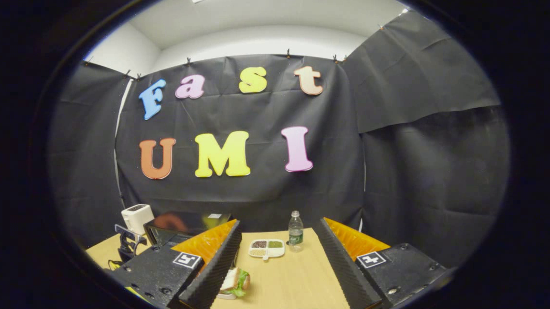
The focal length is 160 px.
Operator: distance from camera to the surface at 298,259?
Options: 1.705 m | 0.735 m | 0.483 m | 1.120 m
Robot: 0.483 m
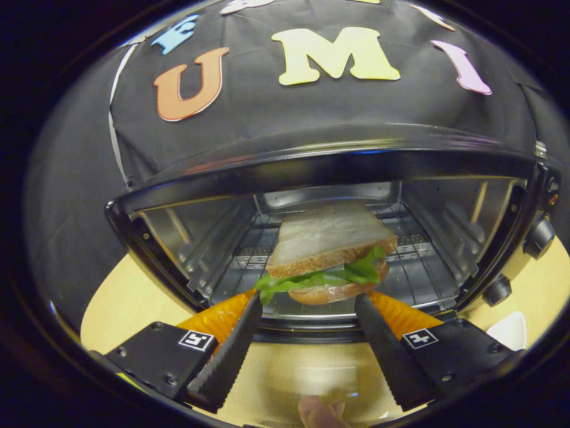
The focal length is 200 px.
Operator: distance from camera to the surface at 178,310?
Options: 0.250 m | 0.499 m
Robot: 0.250 m
